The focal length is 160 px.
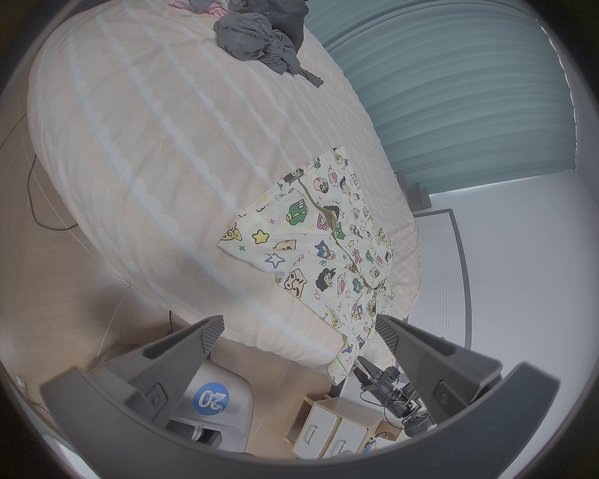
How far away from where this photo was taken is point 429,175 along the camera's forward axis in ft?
4.512

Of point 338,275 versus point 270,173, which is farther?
point 338,275

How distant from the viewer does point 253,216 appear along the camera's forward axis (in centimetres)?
21.9

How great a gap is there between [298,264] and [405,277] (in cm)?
74.0

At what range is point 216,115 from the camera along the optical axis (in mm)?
189

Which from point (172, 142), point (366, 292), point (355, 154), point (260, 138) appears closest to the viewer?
point (172, 142)

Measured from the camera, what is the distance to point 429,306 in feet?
2.761

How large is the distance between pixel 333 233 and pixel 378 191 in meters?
0.529

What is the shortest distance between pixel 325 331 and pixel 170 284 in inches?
11.48

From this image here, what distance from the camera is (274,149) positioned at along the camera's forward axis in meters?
0.268

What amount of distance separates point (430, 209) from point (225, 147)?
1.877m

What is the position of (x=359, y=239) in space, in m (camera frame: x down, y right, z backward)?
(-0.001, 0.172, -0.440)

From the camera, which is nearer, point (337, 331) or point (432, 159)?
point (337, 331)

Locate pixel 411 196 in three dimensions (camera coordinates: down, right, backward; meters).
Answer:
(-0.468, 1.236, -1.526)

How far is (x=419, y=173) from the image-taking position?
142.1 centimetres

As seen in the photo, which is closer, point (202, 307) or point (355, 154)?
point (202, 307)

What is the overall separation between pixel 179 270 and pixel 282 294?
14.8 centimetres

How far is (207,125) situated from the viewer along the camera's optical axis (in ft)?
0.586

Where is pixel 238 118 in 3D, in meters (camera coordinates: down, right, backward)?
(-0.197, -0.099, -0.216)

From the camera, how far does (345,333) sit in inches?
12.79

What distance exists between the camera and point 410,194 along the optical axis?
5.127ft

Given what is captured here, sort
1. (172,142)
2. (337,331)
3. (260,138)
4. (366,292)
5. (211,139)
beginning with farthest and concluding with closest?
(366,292), (337,331), (260,138), (211,139), (172,142)

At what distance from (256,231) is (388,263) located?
21.32 inches
